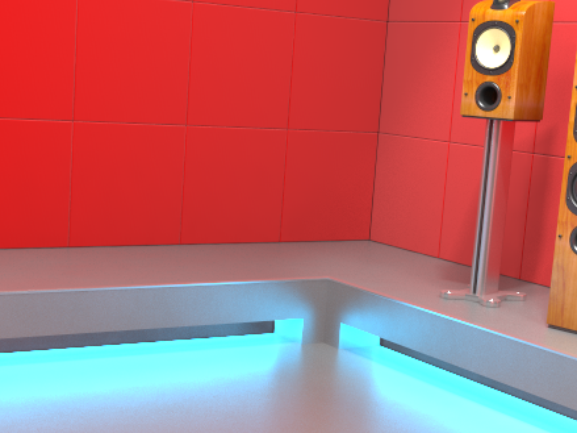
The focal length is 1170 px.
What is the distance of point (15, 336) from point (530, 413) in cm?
166

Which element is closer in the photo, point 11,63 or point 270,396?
point 270,396

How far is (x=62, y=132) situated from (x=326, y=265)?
116 centimetres

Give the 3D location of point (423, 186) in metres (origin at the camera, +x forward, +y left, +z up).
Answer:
(5.13, -0.59, 0.13)

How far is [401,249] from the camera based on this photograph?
5.24 metres

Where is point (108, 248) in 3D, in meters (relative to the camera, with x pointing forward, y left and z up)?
(4.70, 0.73, -0.13)

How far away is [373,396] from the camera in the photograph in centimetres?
370

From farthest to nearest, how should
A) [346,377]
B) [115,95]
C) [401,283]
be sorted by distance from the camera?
[115,95] → [401,283] → [346,377]

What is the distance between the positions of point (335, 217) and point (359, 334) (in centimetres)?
107

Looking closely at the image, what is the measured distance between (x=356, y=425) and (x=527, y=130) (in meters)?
1.71

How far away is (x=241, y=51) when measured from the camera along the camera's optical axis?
4.95 meters

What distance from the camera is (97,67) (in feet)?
15.1

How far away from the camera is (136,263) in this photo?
4381 mm

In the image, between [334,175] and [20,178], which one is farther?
[334,175]

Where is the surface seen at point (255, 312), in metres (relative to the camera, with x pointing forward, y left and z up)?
(4.21, 0.12, -0.35)

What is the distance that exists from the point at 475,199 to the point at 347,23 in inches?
39.7

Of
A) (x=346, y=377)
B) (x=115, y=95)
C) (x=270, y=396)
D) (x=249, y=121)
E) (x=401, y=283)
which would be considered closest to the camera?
(x=270, y=396)

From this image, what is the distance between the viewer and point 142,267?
431cm

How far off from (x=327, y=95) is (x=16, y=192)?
1.49m

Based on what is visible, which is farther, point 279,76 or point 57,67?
point 279,76

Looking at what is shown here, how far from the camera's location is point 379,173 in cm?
540

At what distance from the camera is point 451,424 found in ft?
11.3

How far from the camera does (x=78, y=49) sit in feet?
14.9
